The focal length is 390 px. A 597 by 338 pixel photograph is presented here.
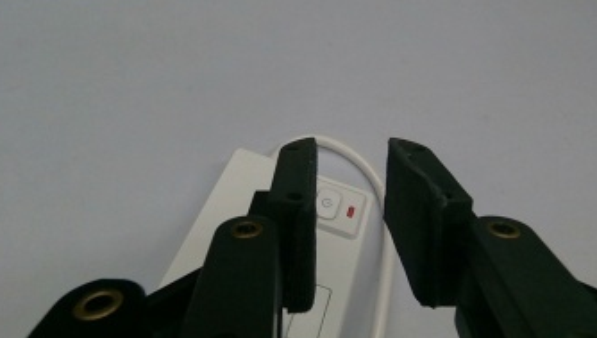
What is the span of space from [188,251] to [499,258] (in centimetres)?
15.6

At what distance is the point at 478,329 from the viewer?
0.069 m

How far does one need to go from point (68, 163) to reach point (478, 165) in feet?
0.872

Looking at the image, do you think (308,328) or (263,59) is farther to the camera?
(263,59)

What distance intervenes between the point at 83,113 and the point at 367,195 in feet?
0.633

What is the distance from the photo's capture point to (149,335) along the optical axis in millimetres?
65

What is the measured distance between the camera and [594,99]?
0.316m

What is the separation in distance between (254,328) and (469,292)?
0.044 meters

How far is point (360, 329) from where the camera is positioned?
0.196 m

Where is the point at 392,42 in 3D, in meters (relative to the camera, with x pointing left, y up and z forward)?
(-0.082, 0.111, 0.332)

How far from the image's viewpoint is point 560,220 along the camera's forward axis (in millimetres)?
245

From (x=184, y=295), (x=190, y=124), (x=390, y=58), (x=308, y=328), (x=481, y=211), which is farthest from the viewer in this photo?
(x=390, y=58)

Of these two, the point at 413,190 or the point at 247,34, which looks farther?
the point at 247,34

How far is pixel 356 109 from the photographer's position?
285 millimetres

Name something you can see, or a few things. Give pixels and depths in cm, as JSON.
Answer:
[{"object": "small red light", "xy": [351, 211], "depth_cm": 20.8}]

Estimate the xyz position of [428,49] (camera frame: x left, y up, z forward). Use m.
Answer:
(-0.114, 0.105, 0.331)

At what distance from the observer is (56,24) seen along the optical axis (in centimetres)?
30.8

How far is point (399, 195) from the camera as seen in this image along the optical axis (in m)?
0.097
